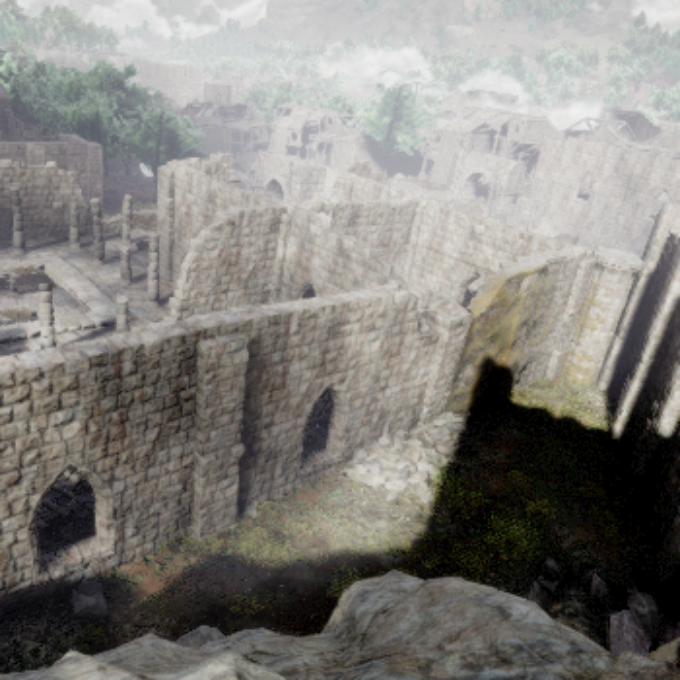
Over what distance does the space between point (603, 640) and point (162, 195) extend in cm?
3016

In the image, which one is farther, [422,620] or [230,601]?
[230,601]

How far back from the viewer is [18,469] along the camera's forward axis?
1309cm

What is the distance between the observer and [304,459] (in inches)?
813

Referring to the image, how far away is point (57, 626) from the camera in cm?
1442

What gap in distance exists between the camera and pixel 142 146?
5850 cm

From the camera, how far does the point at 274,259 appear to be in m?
28.8

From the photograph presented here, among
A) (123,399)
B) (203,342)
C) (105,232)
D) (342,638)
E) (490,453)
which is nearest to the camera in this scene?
(342,638)

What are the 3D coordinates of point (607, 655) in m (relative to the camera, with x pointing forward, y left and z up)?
(5.11, -2.15, -2.57)

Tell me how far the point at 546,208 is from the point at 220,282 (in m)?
55.1

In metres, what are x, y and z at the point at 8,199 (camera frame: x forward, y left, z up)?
(38.05, 20.84, 8.80)

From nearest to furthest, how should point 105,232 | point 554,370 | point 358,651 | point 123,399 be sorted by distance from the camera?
1. point 358,651
2. point 123,399
3. point 554,370
4. point 105,232

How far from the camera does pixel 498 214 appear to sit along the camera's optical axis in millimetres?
76652

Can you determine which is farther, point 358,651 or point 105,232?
point 105,232

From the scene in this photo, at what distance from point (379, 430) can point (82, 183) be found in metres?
42.1

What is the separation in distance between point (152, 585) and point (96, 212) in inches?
1032

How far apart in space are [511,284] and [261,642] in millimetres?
20785

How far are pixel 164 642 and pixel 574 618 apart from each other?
13.0m

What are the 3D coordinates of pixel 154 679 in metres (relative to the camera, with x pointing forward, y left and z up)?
(4.59, 1.43, -2.60)

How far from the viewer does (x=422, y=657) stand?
4985 mm

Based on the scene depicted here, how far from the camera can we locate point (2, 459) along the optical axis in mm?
12729

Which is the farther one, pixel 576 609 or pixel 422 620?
pixel 576 609

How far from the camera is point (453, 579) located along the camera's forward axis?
20.4ft
